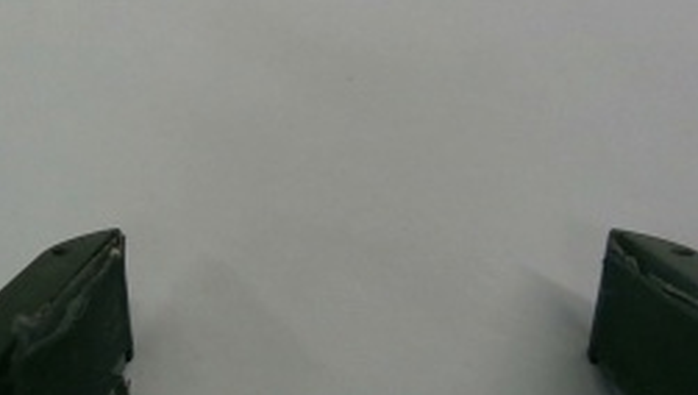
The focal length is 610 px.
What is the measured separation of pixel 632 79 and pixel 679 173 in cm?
2.6

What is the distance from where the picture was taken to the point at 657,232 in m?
0.12

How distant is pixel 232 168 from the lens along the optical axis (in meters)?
0.12

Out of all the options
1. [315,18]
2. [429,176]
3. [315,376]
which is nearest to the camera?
[315,376]

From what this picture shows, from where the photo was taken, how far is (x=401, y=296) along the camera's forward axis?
0.11 metres

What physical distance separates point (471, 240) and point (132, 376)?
0.07 metres

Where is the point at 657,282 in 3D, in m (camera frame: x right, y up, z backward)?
(0.039, -0.011, -0.079)

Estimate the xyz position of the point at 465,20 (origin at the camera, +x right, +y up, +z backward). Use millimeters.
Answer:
(27, 42, -147)

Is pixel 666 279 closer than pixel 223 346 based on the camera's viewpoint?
Yes

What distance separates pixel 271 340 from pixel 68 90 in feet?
0.24

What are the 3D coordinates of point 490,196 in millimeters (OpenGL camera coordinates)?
(28, 0, -122)

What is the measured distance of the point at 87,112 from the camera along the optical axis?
127 mm

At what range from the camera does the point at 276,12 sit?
0.14m

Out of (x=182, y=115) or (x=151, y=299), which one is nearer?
(x=151, y=299)

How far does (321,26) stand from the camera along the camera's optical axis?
0.471 feet

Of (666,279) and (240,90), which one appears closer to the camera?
(666,279)

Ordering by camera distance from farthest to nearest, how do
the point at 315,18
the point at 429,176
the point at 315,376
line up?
the point at 315,18
the point at 429,176
the point at 315,376

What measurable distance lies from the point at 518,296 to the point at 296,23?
0.262 feet

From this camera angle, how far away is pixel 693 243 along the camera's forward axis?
119 mm

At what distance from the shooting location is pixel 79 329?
0.07 meters

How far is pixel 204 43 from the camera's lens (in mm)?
139
